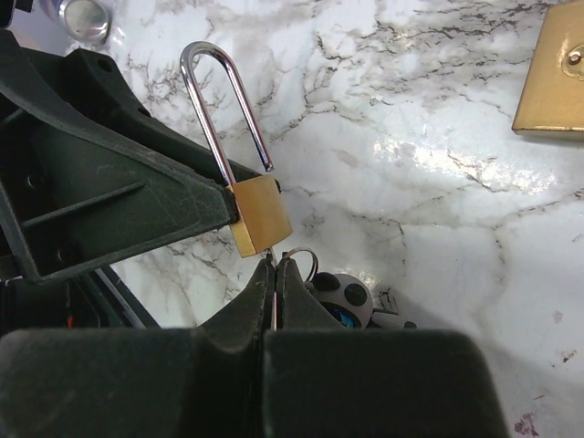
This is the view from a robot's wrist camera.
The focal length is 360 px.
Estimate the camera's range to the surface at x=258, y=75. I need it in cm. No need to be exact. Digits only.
25

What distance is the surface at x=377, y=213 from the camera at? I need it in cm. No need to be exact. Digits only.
18

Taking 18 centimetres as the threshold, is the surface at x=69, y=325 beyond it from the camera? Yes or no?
Yes.

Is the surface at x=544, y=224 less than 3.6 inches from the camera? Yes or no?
No.

